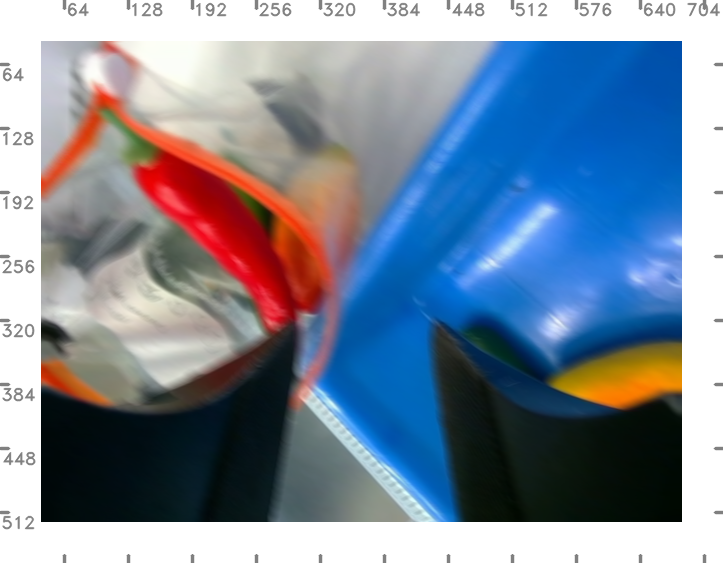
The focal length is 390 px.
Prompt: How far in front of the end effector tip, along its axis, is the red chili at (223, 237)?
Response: The remaining forward travel before the fingers are even with the red chili at (223, 237) is 3.8 centimetres.

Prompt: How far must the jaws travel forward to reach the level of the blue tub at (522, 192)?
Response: Counting only the direction the gripper points, the blue tub at (522, 192) is ahead of the jaw tips by 14.2 centimetres.

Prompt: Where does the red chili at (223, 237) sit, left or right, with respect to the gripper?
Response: Aligning the TCP with the red chili at (223, 237) requires a shift to the left.

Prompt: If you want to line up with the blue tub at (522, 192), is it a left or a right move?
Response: With respect to the fingers, the blue tub at (522, 192) is located on the right.

